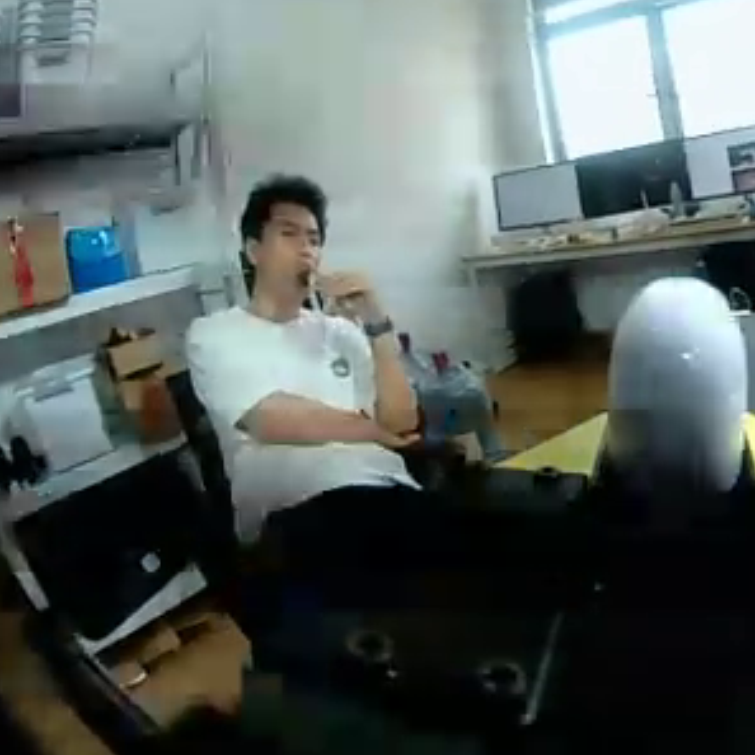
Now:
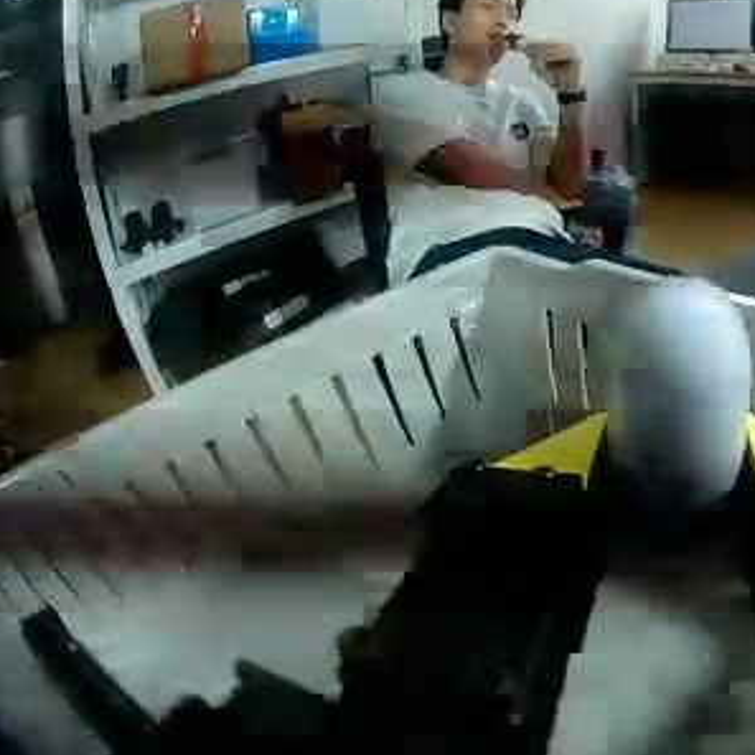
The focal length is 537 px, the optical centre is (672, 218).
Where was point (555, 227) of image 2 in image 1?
[395, 475]
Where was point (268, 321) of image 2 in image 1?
[146, 565]
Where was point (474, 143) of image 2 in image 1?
[292, 395]
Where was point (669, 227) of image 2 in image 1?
[530, 418]
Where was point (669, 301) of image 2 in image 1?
moved
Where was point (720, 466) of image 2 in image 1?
on the gripper
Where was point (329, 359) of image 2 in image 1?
out of view
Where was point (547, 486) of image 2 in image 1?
on the gripper
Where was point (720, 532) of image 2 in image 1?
on the gripper
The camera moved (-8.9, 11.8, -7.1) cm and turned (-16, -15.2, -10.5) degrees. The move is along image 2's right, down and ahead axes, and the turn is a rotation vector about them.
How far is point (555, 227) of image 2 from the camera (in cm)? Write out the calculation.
Match in image 1: (395, 475)
Lens distortion: too large to triangulate
Estimated depth ≈ 108.2 cm
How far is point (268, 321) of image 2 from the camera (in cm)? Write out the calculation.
Match in image 1: (146, 565)
Lens distortion: too large to triangulate
Estimated depth ≈ 127.6 cm
